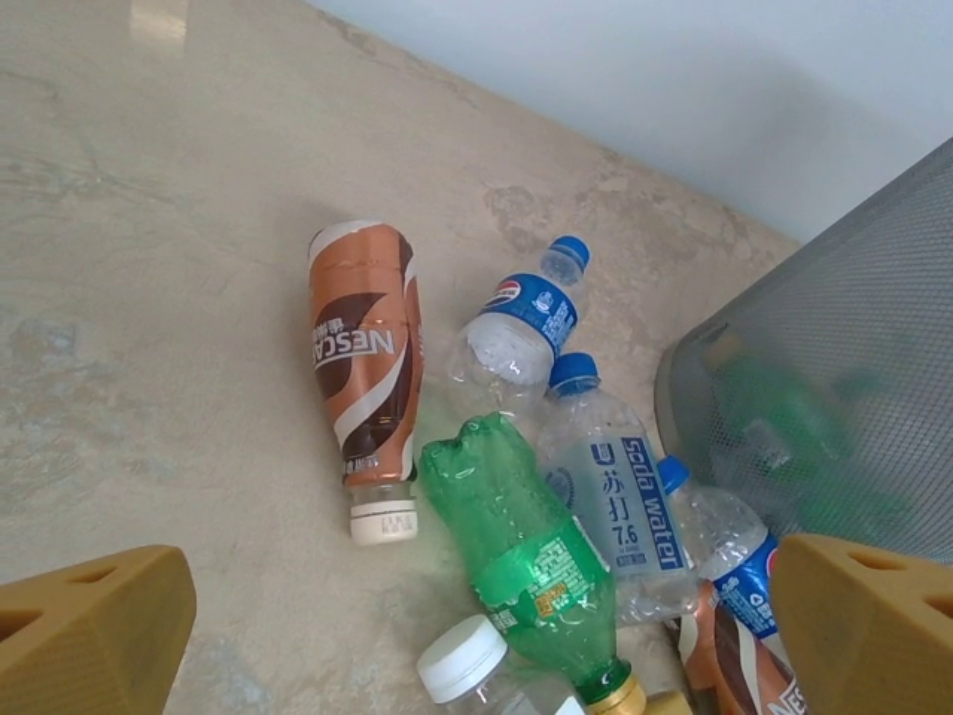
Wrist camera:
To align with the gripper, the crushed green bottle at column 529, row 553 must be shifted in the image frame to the left.
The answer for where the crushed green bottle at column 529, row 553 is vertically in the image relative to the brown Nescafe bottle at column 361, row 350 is down.
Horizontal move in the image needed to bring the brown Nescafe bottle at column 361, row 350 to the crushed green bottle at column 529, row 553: right.
